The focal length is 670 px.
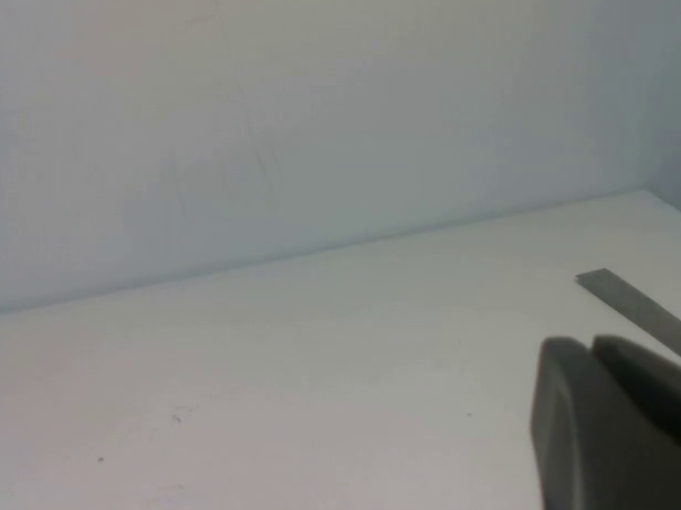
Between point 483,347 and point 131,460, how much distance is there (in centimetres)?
26.8

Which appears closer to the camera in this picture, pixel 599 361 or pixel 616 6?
pixel 599 361

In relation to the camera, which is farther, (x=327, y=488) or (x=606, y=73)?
(x=606, y=73)

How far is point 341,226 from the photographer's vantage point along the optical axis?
0.71 metres

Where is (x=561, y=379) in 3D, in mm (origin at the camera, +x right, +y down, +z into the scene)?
(34, 19, 104)

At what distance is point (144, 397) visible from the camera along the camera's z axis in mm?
527

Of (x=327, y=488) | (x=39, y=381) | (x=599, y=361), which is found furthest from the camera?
(x=39, y=381)

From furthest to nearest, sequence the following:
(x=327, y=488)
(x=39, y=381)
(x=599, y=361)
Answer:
(x=39, y=381) > (x=327, y=488) > (x=599, y=361)

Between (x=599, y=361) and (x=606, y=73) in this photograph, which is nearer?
(x=599, y=361)

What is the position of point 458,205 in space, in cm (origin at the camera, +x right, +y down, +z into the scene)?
(12.6, -5.3, 71.9)

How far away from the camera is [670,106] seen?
28.31 inches

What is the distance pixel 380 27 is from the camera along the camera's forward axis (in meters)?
0.62

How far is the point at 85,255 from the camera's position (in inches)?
26.55

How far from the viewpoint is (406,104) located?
659 millimetres

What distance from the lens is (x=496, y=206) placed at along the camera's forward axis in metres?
0.73

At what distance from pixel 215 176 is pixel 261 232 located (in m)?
0.08

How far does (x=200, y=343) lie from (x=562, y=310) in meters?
0.31

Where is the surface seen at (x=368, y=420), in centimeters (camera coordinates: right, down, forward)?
(1.9, 11.3, 45.5)

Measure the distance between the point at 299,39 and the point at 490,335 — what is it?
12.49 inches

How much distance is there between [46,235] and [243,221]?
19.1 centimetres

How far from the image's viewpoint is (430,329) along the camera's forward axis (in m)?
0.55

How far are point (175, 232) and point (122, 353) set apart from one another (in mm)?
144

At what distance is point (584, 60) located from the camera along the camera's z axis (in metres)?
0.68
